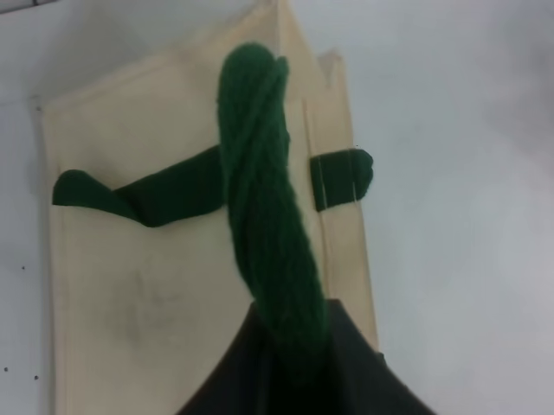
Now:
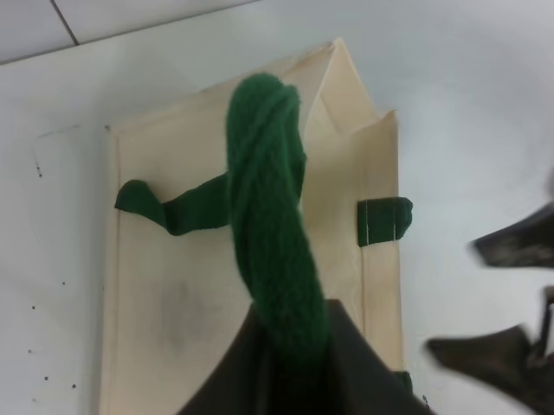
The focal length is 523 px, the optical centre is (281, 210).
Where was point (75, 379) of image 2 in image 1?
[36, 371]
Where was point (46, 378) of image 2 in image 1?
[6, 369]
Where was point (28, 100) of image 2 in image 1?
out of view
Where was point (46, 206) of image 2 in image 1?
[1, 182]
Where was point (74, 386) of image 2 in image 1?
[35, 377]
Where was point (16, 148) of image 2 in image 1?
out of view
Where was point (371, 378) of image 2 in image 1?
on the gripper
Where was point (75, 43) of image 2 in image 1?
[34, 3]
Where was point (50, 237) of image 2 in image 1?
[6, 216]
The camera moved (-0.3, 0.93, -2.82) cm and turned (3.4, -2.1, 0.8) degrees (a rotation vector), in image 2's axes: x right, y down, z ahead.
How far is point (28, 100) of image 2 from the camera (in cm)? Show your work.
In image 1: out of view, so can't triangulate
Depth by eye ≈ 46.6 cm
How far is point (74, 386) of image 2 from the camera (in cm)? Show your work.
In image 1: (35, 377)
Lens distortion: small
Corrected for the turn = (35, 377) rotated by (-3.4, 2.1, -0.8) degrees = (56, 412)
Parallax in y = 412 − 386 = 26 px
Pixels from centre = 412 − 210 = 202 px
Depth = (focal length × move down − pixels from centre × move ahead) ÷ parallax = (523 × 0.93 − 202 × (-2.82)) ÷ 26 = (486.39 − (-569.64)) ÷ 26 = 1056.03 ÷ 26 = 40.6 cm
